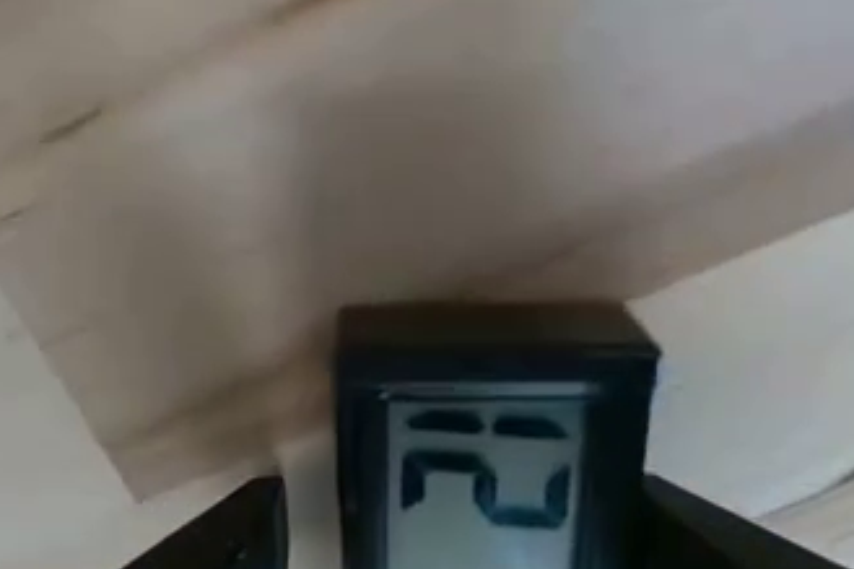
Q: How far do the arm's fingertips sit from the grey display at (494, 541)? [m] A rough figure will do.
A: Close to 0.01 meters.
